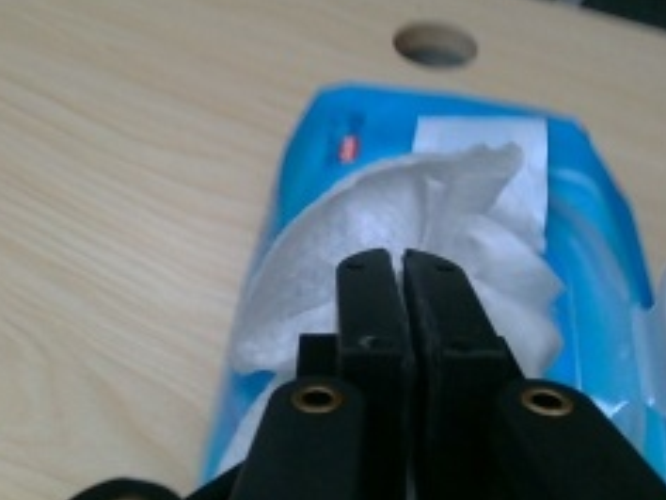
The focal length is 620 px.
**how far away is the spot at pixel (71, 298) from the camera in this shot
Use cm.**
24.3 centimetres.

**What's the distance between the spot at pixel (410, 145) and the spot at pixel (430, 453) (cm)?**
13.6 centimetres.

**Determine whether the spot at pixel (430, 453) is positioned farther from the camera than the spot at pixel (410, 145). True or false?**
False.

